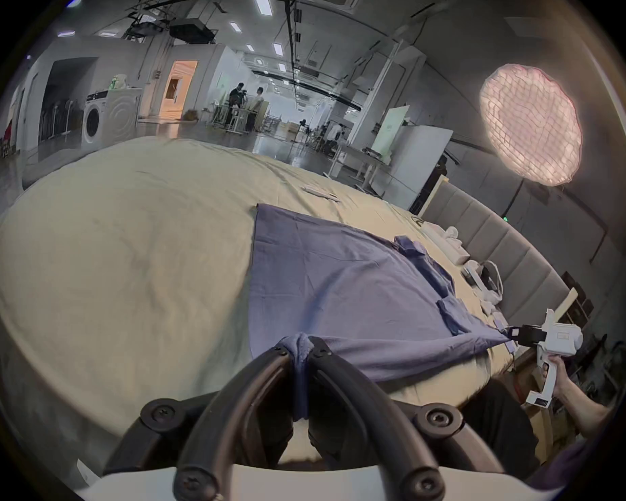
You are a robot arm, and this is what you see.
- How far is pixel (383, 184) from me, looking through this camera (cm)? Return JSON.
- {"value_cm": 390}
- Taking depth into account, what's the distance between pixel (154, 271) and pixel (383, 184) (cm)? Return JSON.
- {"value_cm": 435}
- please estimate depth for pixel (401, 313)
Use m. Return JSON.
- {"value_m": 0.31}
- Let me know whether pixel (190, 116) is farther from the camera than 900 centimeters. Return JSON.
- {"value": false}
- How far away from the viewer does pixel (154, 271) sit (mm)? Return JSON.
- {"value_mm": 198}
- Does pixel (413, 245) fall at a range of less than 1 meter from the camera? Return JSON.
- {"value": true}
